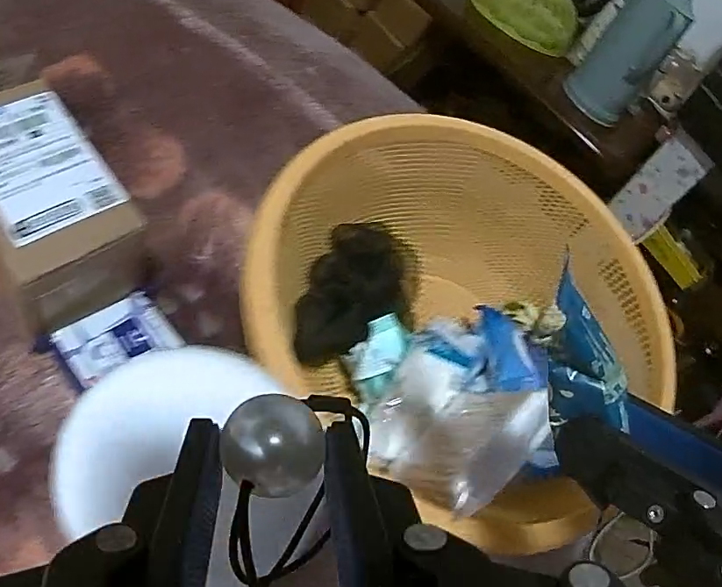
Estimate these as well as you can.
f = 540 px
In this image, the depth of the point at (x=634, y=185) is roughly 86 centimetres.
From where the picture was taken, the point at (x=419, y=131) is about 36 centimetres away.
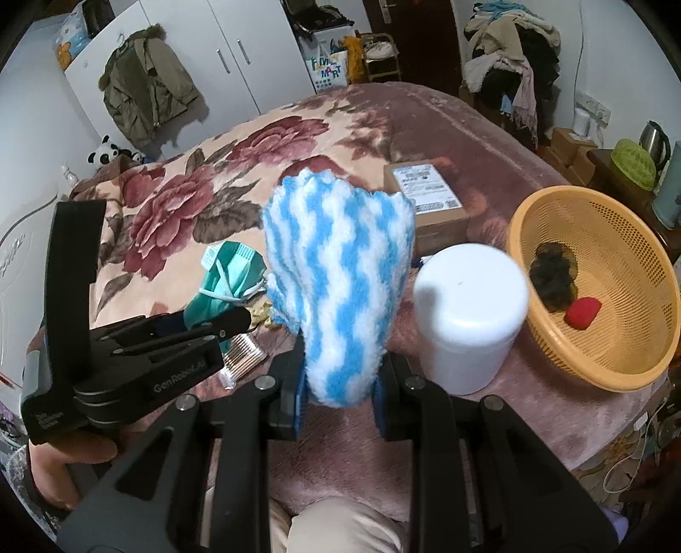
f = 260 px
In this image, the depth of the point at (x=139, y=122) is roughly 112 centimetres.
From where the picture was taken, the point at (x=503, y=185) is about 40 centimetres away.
